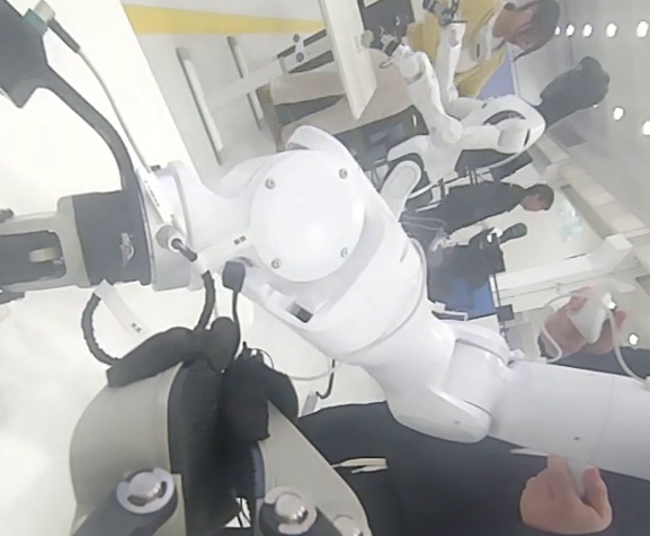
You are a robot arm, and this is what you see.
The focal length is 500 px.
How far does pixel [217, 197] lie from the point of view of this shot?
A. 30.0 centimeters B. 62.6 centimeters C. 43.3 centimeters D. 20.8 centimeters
A
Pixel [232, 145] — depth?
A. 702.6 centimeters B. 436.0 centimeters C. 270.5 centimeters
C
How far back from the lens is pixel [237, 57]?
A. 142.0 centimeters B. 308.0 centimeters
B
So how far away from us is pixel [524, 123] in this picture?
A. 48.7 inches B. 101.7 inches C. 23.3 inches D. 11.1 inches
B
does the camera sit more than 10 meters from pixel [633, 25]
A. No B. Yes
A
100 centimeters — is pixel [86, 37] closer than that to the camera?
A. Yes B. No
A
